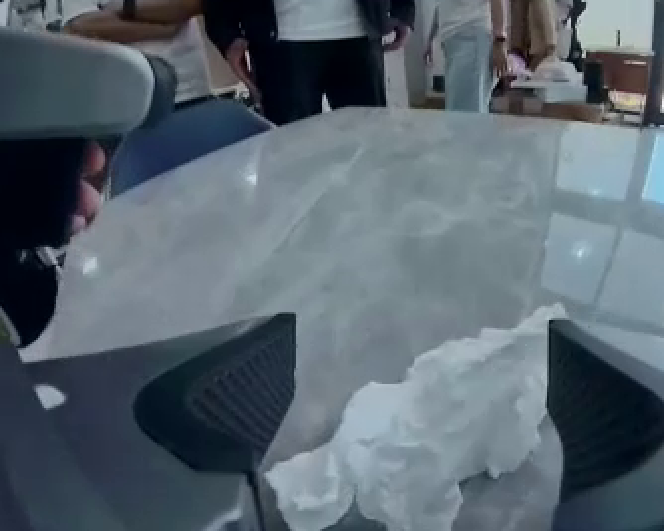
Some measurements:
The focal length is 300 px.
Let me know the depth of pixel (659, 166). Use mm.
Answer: 202 millimeters
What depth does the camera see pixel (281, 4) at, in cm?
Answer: 57.7 centimeters
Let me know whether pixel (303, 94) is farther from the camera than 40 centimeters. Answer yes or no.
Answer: yes
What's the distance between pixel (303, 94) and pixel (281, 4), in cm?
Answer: 23.7 centimeters
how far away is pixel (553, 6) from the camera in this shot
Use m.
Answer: 1.228 meters
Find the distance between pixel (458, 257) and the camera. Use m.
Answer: 0.209 meters
